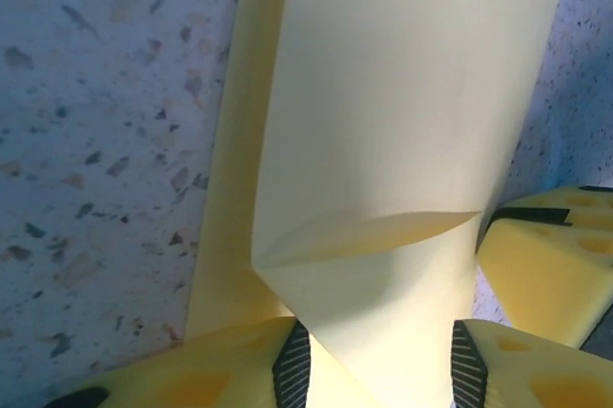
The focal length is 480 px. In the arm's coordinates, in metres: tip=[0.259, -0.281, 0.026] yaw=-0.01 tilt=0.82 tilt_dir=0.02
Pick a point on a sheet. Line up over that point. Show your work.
Sheet: at (399, 93)
Where the gripper would land: (338, 309)
Offset right in the picture ≈ 0.022 m
Offset up in the picture ≈ 0.042 m
Picture right, in the arm's axes = (cos(yaw), sin(yaw)) = (cos(-0.01), sin(-0.01)) = (1.000, -0.010)
Picture up, in the arm's axes = (-sin(yaw), cos(yaw)) = (0.010, 1.000)
Move = offset right × picture right + offset up × picture up = 0.022 × (1.000, -0.010) + 0.042 × (0.010, 1.000) = (0.022, 0.042) m
Target = tip + move = (0.259, -0.281) + (0.022, 0.042) = (0.281, -0.239) m
Distance to move = √(0.022² + 0.042²) = 0.047 m
Lined up before moving (within 0.02 m)? 0.047 ≥ 0.02, so no
